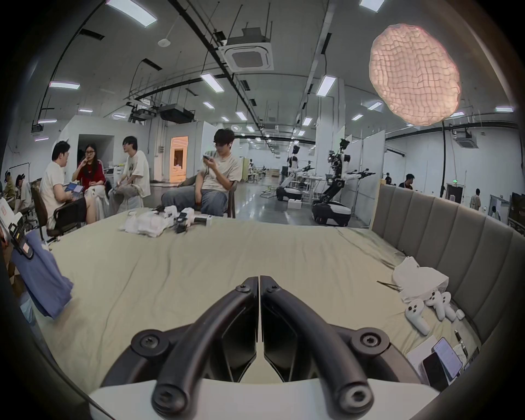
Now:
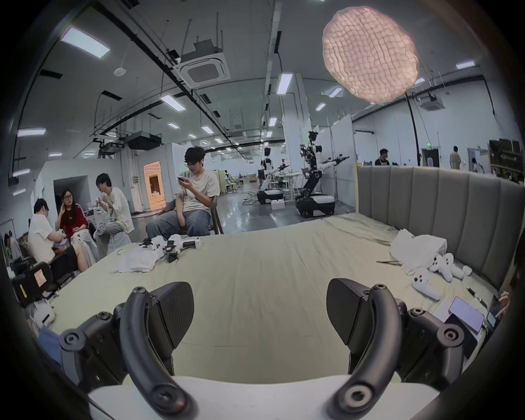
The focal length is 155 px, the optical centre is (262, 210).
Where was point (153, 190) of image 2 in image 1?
[176, 163]
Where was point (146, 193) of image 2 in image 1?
[168, 165]
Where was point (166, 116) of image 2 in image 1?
[203, 94]
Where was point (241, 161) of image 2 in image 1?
[267, 154]
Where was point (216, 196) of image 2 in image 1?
[236, 181]
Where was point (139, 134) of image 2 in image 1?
[172, 107]
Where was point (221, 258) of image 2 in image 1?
[228, 240]
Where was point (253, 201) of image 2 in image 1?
[271, 195]
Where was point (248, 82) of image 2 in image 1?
[290, 78]
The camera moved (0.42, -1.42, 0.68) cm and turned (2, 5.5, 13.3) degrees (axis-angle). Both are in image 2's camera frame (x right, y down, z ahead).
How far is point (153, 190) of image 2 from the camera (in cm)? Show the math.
Same point in image 1: (176, 163)
Lens distortion: too large to triangulate
Estimated depth: about 642.1 cm
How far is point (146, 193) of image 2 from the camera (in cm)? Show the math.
Same point in image 1: (168, 165)
Lens distortion: too large to triangulate
Estimated depth: about 615.8 cm
